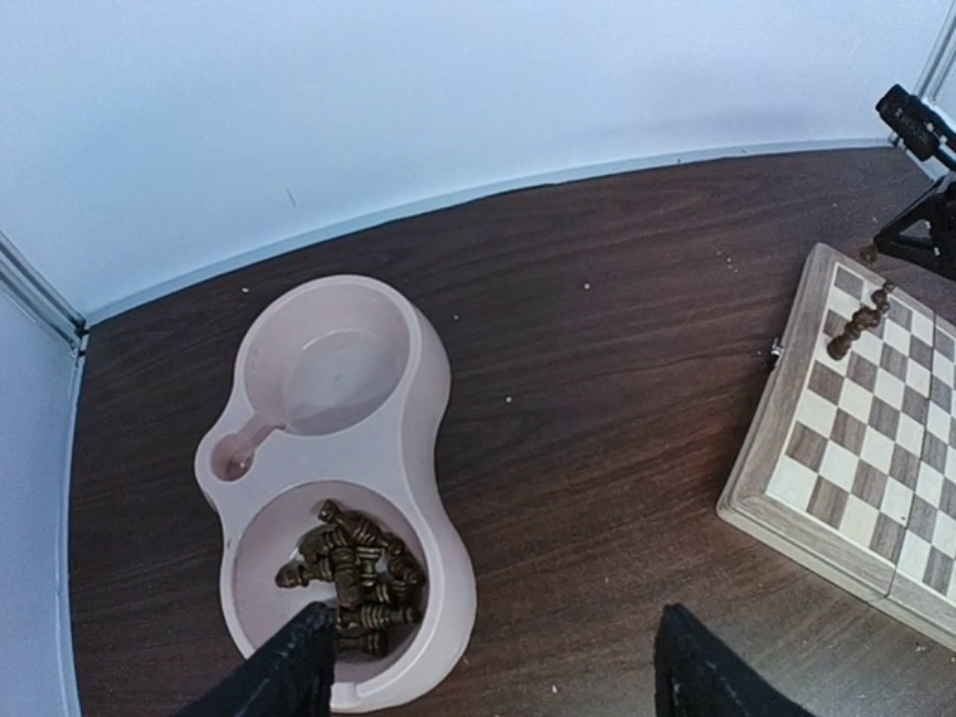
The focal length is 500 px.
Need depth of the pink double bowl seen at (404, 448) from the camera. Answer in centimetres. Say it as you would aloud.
Twenty-nine centimetres.
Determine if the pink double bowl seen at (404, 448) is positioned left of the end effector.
Yes.
